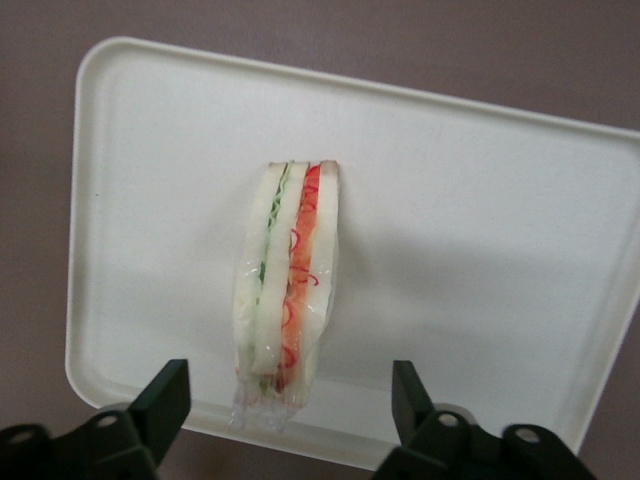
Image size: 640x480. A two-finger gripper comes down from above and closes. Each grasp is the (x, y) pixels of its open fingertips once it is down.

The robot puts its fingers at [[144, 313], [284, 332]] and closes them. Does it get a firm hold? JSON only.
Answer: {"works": false, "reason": "finger_hits_object"}

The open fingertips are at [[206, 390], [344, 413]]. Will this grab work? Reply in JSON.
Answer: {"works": false, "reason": "off_balance"}

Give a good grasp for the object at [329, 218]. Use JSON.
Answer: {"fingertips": [[223, 280], [354, 291]]}

